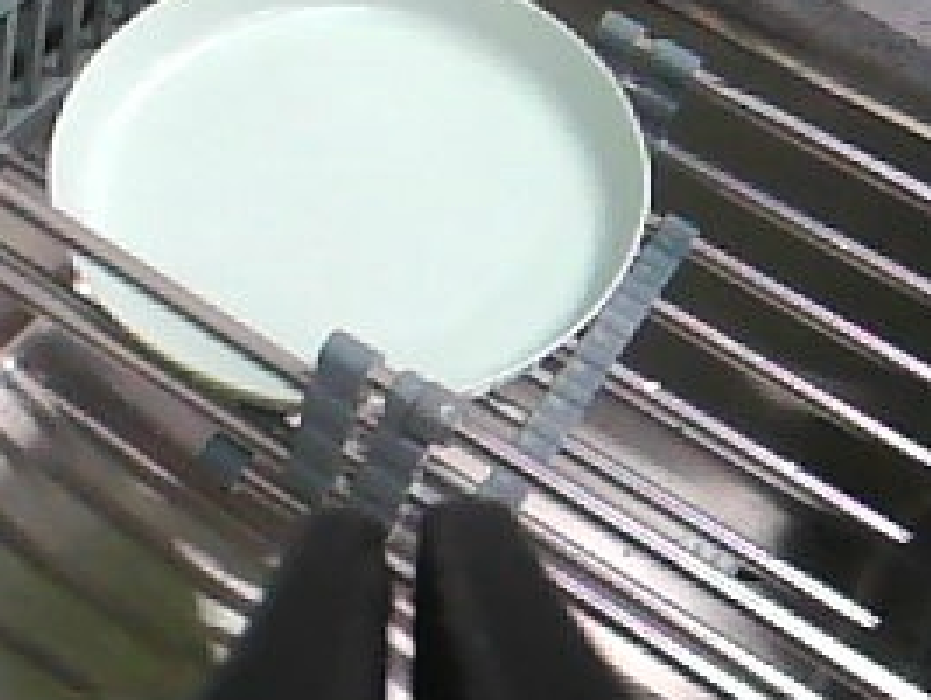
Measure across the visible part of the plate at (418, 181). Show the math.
Actual span ≈ 17.8 cm
Opposite edges: (140, 14), (608, 295)
Apparent span = √((608 - 140)² + (295 - 14)²) = 546 px
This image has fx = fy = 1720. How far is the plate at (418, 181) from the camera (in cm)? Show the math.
Distance = focal length · actual span / apparent span = 1720 · 17.8 / 546 = 56.1 cm
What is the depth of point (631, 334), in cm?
56.6
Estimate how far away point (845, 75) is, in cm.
59.8
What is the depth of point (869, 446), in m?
0.58
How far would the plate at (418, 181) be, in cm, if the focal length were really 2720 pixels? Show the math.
Distance = focal length · actual span / apparent span = 2720 · 17.8 / 546 = 88.7 cm
